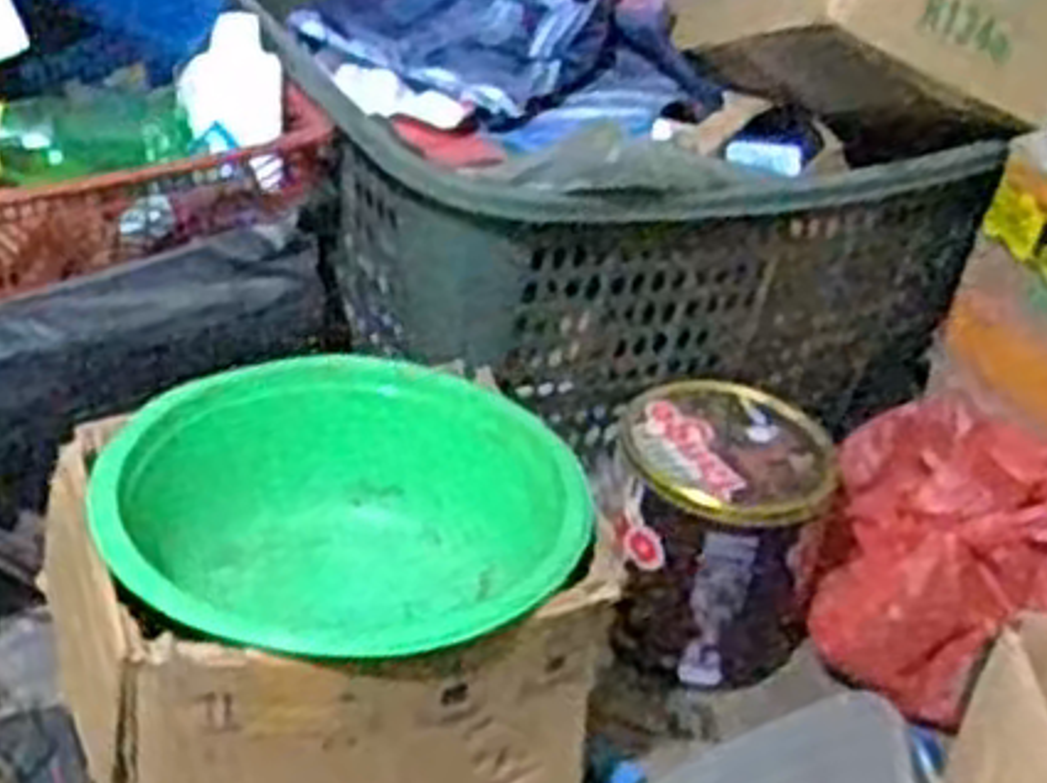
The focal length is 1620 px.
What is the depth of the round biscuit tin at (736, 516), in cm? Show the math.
Edge pixels: (721, 380), (721, 690)
True span: about 21.7 cm
Span in the image = 690 - 380 = 310 px
Distance = focal length * true span / span in the image = 1620 * 21.7 / 310 = 113.4 cm
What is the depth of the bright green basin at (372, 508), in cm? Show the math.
Edge pixels: (87, 508), (594, 508)
True span: about 29.9 cm
Span in the image = 594 - 87 = 507 px
Distance = focal length * true span / span in the image = 1620 * 29.9 / 507 = 95.5 cm
